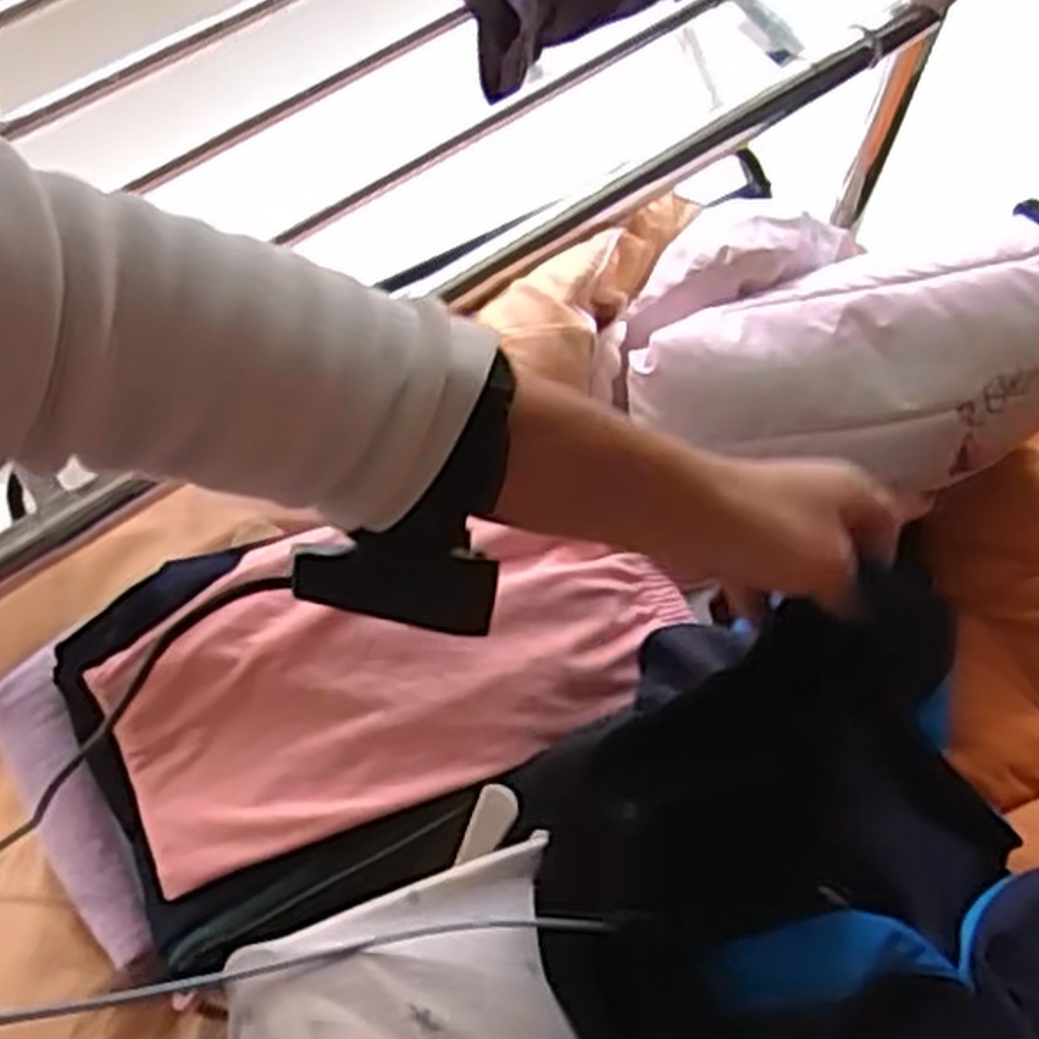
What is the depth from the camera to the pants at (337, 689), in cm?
69.1
